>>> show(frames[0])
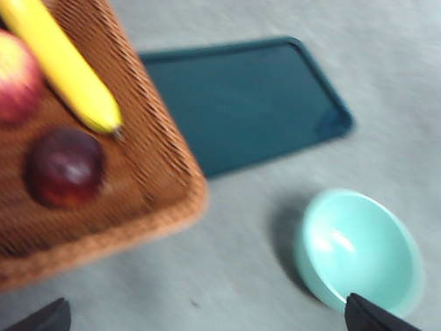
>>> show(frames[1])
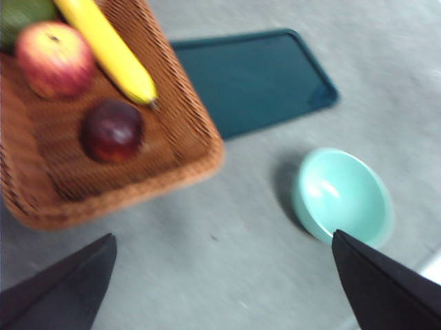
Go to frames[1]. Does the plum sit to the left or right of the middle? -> left
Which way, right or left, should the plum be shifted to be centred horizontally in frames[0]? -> right
